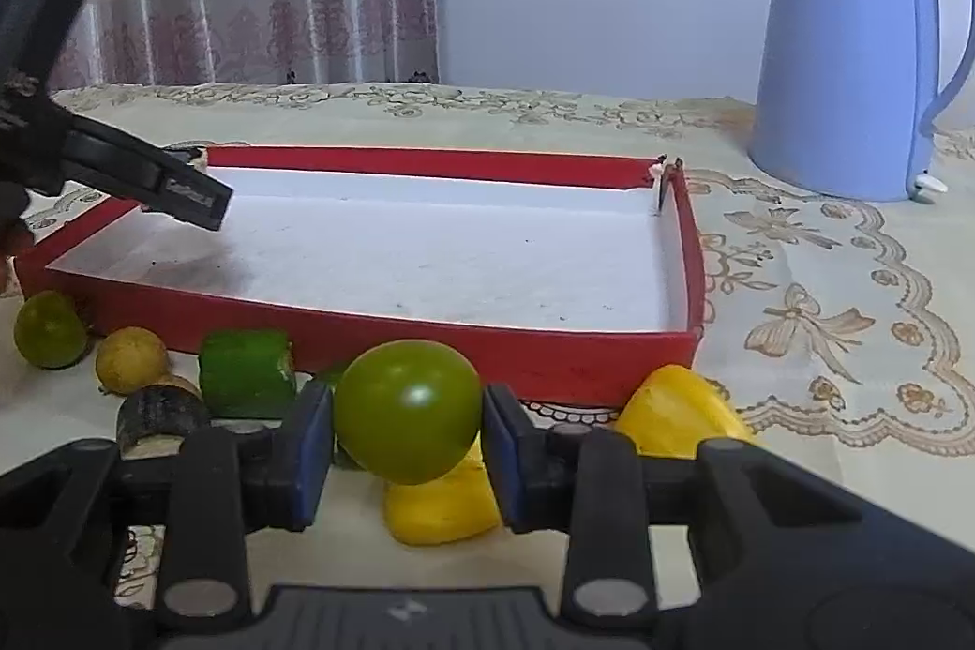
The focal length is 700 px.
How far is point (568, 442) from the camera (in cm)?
9.6
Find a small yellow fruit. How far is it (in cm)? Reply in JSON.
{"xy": [132, 358], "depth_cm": 25.7}
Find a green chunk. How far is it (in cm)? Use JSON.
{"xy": [247, 375], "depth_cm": 24.1}
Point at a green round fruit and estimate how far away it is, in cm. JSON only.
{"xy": [49, 328], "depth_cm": 27.2}
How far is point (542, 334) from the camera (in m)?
0.236
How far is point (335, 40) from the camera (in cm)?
137.9
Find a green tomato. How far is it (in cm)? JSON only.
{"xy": [408, 404], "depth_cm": 13.1}
